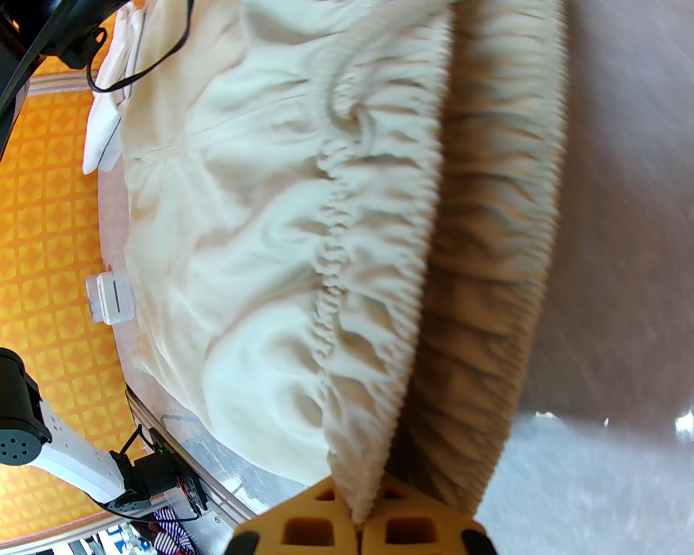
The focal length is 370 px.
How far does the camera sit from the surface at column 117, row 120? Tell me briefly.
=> About 37.4 centimeters from the camera.
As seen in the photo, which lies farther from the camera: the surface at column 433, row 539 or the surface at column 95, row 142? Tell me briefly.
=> My answer is the surface at column 95, row 142.
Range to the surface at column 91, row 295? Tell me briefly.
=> The depth is 53.3 centimeters.
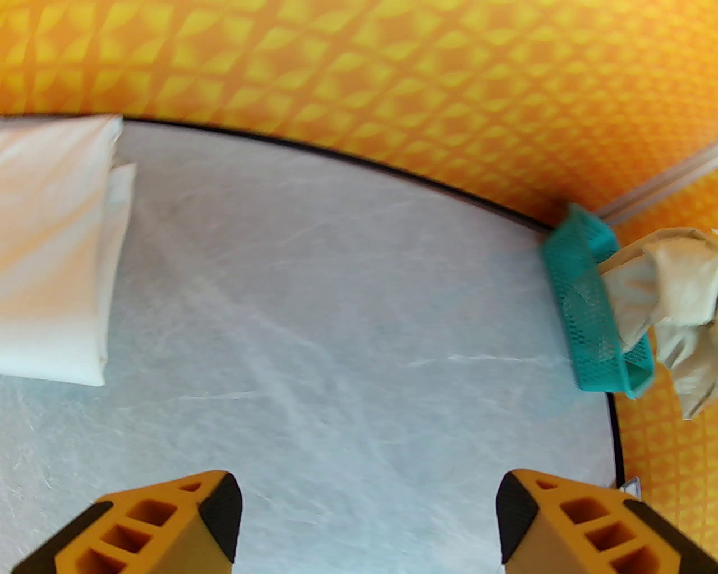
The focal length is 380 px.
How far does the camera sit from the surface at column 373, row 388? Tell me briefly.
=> About 33.7 centimeters from the camera.
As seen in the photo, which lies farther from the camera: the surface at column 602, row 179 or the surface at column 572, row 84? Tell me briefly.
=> My answer is the surface at column 602, row 179.
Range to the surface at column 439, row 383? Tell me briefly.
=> The depth is 38.5 centimeters.
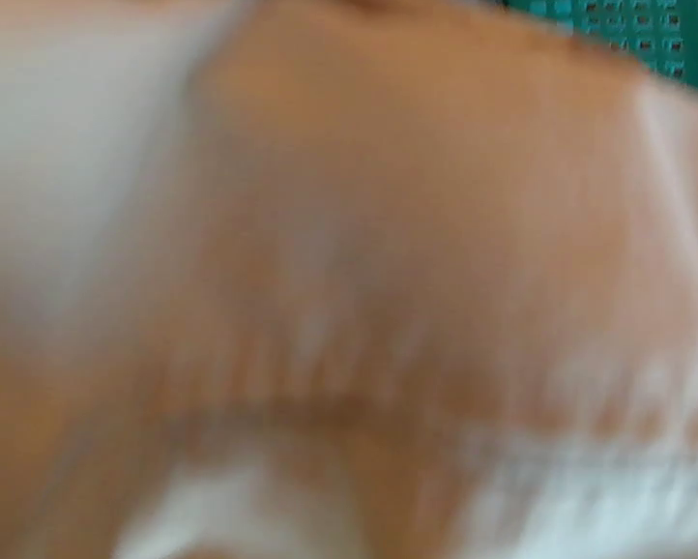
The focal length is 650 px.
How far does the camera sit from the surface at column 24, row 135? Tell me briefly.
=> About 8.8 centimeters from the camera.
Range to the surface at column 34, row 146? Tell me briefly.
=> The depth is 9.0 centimeters.
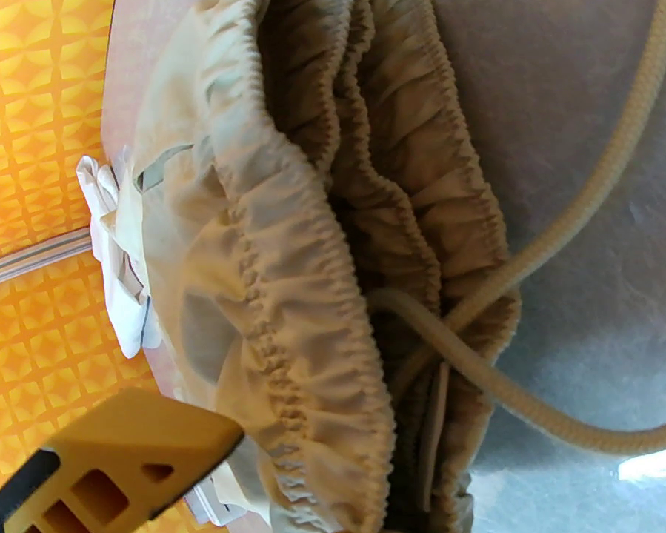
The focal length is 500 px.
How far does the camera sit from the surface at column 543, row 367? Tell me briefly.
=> About 11.9 centimeters from the camera.
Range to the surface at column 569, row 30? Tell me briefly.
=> The depth is 8.7 centimeters.
